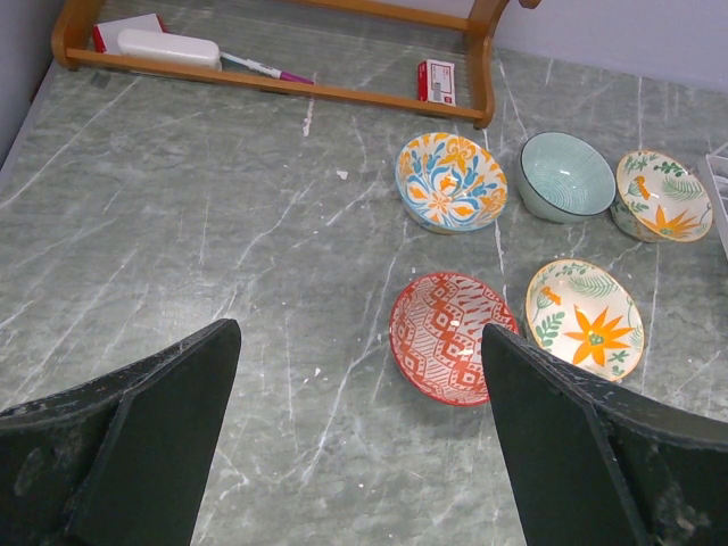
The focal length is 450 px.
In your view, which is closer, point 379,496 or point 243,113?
point 379,496

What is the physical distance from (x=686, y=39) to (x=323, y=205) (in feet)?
1.968

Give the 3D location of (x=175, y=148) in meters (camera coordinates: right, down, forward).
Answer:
(-0.199, -0.136, 0.471)

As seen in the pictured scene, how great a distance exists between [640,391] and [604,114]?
0.395 m

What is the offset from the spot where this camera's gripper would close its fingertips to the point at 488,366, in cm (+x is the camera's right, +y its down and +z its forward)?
(3.9, 1.0, -0.8)

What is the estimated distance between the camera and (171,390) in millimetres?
99

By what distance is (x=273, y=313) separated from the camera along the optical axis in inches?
16.37

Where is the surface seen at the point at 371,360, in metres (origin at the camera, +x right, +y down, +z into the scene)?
(0.008, 0.078, 0.415)

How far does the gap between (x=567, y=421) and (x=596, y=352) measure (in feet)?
1.329

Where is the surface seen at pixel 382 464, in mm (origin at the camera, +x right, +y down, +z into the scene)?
(17, 161, 378)

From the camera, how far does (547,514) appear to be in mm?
95

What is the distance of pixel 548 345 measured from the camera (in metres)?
0.445

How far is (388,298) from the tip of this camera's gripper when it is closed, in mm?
296

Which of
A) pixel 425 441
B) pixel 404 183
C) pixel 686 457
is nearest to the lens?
pixel 686 457

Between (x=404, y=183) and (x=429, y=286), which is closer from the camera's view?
(x=429, y=286)

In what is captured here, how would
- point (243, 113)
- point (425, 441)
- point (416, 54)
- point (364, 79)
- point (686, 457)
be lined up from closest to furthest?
point (686, 457) < point (425, 441) < point (243, 113) < point (364, 79) < point (416, 54)

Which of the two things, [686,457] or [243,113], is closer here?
[686,457]

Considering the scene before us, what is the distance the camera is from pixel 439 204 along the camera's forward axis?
0.495 meters

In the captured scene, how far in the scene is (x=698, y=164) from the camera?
1.812 ft

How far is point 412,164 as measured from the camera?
0.480 meters

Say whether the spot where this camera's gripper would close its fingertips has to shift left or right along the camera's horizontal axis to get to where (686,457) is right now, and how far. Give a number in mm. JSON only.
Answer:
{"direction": "right", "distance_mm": 38}

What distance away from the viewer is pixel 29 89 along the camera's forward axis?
47.8 cm

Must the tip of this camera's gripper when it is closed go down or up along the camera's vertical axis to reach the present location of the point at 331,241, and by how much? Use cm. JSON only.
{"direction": "up", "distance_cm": 5.4}

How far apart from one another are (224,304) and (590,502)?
374mm

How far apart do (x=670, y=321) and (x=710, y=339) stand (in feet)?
0.163

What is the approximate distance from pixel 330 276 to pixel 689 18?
0.627m

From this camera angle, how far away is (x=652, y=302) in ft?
1.657
